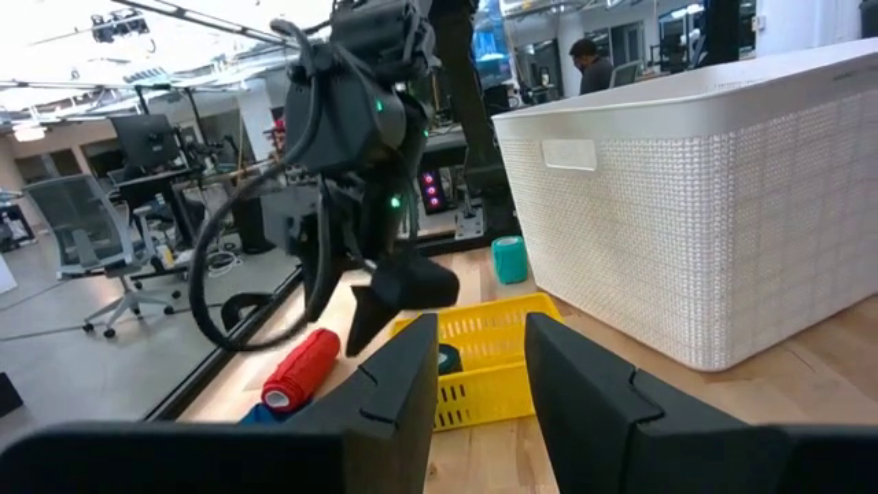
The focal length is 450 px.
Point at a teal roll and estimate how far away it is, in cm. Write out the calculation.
Position in the image: (509, 258)
Endpoints: (506, 236), (513, 283)
Span in pixels = √((513 − 506)² + (283 − 236)²) = 48 px
True span ≈ 6.6 cm
Distance = focal length × true span ÷ span in pixels = 450 × 6.6 ÷ 48 = 61.9 cm
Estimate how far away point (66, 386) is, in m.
2.50
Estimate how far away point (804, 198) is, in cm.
29.4
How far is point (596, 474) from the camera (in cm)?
7.0
